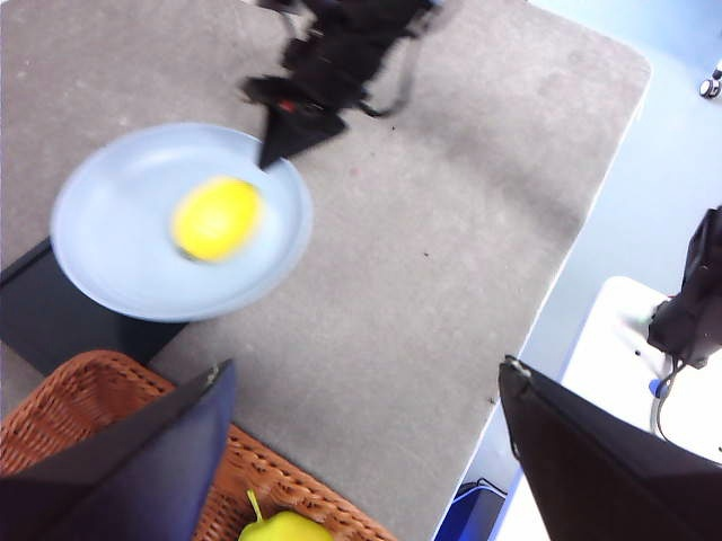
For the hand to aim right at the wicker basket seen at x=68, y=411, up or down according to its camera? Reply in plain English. The gripper, to aim squarely at the wicker basket seen at x=68, y=411, must move in the image down.
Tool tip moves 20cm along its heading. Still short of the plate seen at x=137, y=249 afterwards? yes
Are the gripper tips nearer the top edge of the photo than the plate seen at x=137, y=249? No.
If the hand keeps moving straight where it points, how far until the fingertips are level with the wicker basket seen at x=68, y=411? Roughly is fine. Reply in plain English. The approach-axis offset between the TCP and the wicker basket seen at x=68, y=411 is 21cm.
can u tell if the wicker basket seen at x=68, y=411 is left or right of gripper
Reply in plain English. The lateral correction needed for the wicker basket seen at x=68, y=411 is to the left.
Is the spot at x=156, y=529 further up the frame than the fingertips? No.
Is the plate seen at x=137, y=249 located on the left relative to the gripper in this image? yes
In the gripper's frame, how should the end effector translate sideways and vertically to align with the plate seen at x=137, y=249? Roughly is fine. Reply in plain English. To line the gripper up with the plate seen at x=137, y=249 in its own frame, it should move 22cm to the left and 8cm down.
